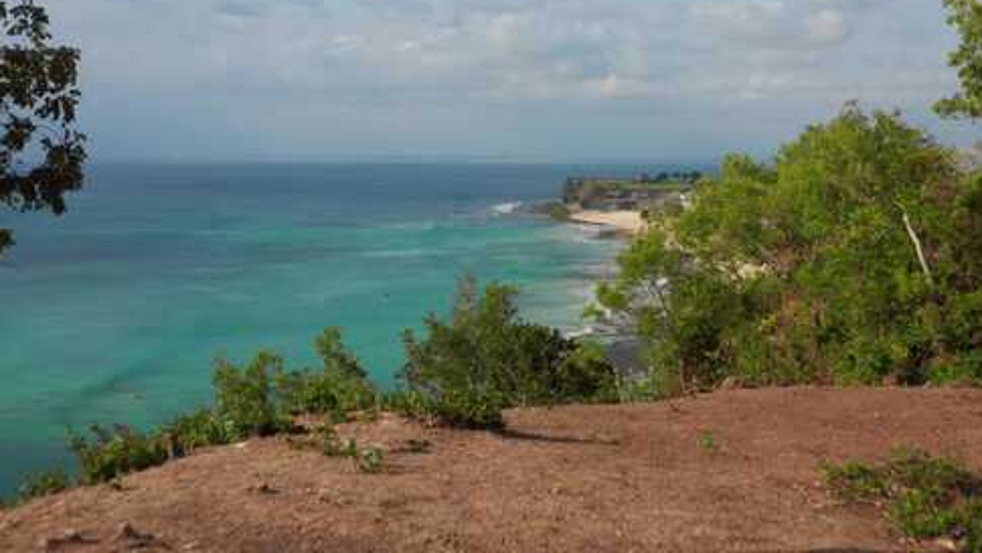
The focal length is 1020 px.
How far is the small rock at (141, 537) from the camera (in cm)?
762.9
